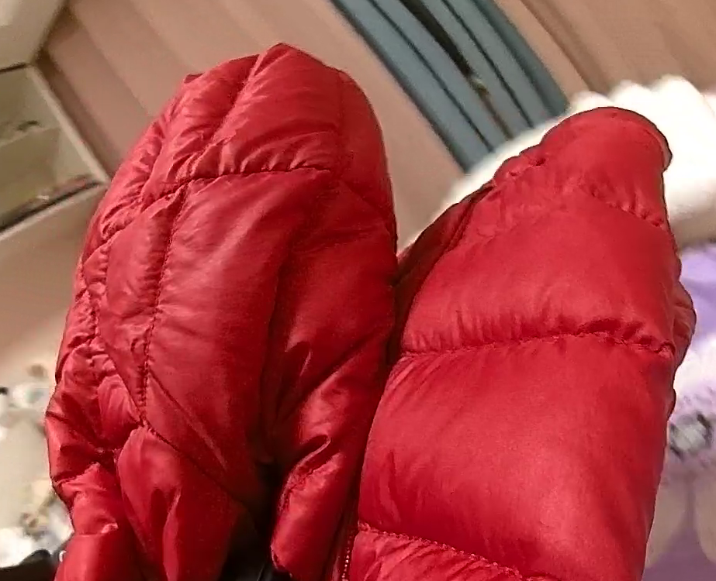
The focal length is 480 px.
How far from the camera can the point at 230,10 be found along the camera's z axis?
130.3 cm

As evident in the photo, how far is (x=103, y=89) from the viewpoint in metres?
1.62

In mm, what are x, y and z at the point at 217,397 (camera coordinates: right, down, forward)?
(-27, 20, 88)

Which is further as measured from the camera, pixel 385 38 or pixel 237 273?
pixel 385 38

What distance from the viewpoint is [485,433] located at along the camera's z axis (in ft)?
0.21

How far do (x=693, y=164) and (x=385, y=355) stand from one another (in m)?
0.41

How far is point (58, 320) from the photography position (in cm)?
149.3

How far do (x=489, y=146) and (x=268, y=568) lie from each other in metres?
1.20

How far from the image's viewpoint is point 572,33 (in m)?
0.94

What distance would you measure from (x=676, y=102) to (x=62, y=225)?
6.049 feet

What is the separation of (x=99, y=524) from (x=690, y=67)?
1.25 meters

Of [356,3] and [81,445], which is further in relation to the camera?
[356,3]

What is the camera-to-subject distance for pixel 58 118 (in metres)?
1.61

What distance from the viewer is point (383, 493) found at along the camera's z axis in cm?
7.5

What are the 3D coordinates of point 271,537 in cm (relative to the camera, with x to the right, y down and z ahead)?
(-1.8, 4.8, 8.5)

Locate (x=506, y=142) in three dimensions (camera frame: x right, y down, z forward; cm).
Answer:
(35.9, -38.7, 112.7)

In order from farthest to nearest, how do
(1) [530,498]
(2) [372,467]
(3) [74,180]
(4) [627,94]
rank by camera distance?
1. (3) [74,180]
2. (4) [627,94]
3. (2) [372,467]
4. (1) [530,498]

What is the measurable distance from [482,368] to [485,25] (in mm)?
1196

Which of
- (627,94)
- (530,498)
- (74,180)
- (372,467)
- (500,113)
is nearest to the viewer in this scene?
(530,498)

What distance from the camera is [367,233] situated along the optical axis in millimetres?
102

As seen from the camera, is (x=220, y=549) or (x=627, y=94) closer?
(x=220, y=549)

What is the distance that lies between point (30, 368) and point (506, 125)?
161.9 cm

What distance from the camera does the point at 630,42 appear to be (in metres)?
0.88
